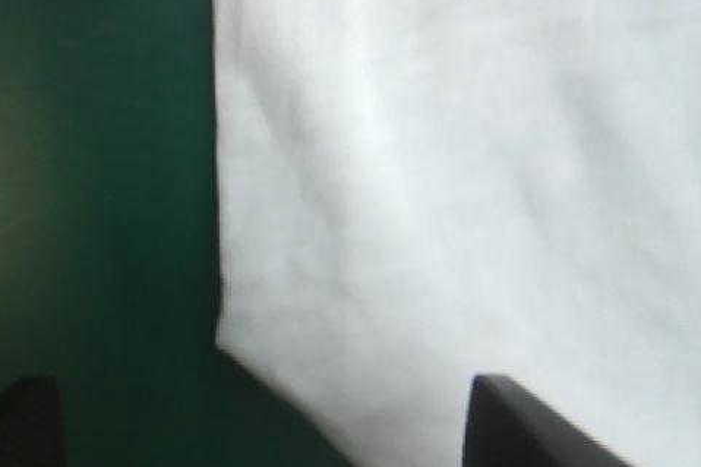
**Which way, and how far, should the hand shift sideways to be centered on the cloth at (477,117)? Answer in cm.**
Best guess: 4.0 centimetres right.

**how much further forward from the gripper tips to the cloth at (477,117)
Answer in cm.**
Around 3.7 centimetres to go.

